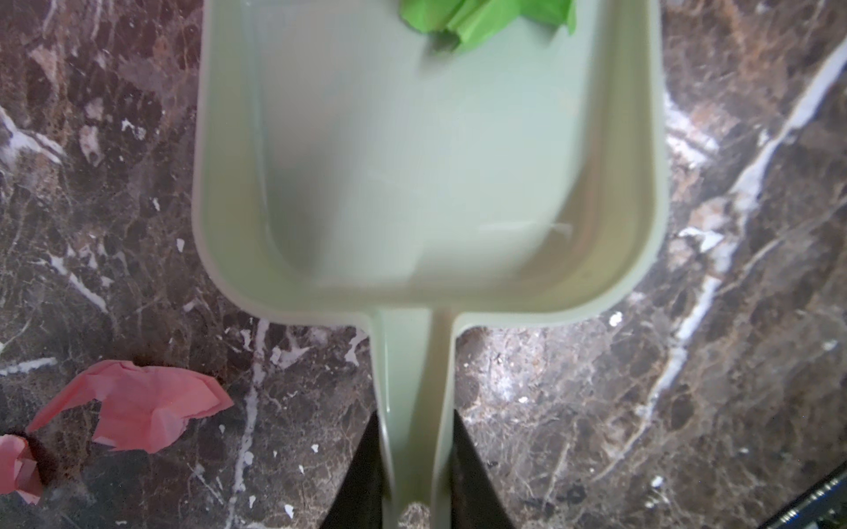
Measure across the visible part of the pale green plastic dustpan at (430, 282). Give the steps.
Real size ≈ 12.5 cm
Edge pixels: (430, 39), (430, 506)
Apparent size = 506 − 39 = 467 px
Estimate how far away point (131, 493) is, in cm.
18.6
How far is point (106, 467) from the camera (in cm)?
18.4
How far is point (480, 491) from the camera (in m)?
0.064
